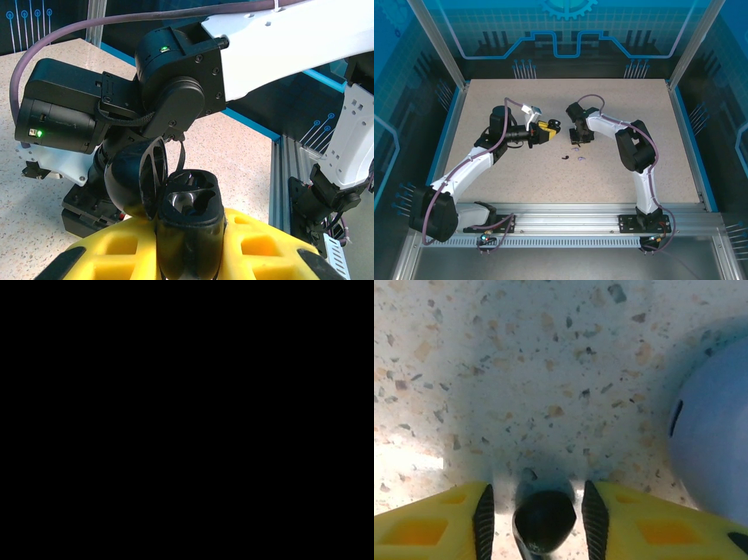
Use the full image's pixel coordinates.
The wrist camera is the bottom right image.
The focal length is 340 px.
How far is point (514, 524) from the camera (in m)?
0.091
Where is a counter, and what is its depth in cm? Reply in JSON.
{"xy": [515, 291], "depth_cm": 7.9}
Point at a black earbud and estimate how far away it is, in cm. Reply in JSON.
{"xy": [545, 520], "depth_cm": 8.7}
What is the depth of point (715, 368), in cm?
6.9
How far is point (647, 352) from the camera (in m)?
0.081
